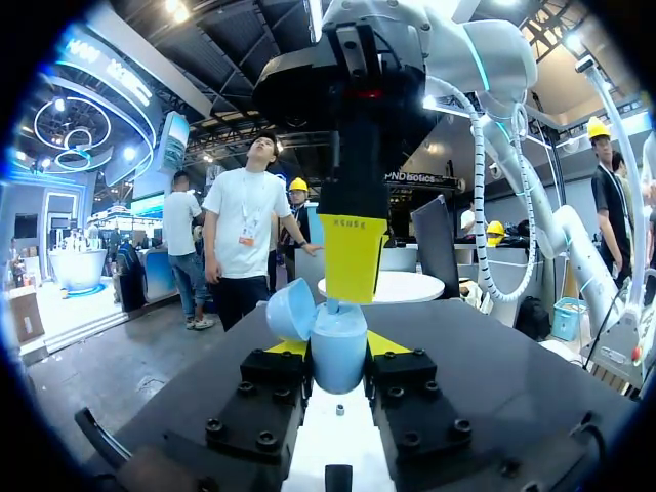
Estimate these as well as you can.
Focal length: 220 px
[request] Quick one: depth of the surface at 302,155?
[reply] The camera's distance to the surface at 302,155 comes out to 643.9 centimetres.
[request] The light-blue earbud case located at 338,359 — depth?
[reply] From where the picture was taken, the light-blue earbud case located at 338,359 is about 8.7 centimetres away.
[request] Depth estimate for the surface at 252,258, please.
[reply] The surface at 252,258 is at a depth of 106.4 centimetres.
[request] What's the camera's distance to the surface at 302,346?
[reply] The distance from the camera to the surface at 302,346 is 9.3 centimetres.
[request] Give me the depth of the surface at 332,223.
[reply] From where the picture was taken, the surface at 332,223 is about 7.9 centimetres away.
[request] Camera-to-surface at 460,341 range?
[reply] The surface at 460,341 lies at roughly 36.5 centimetres from the camera.
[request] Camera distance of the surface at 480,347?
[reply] The z-distance from the camera to the surface at 480,347 is 32.4 centimetres.
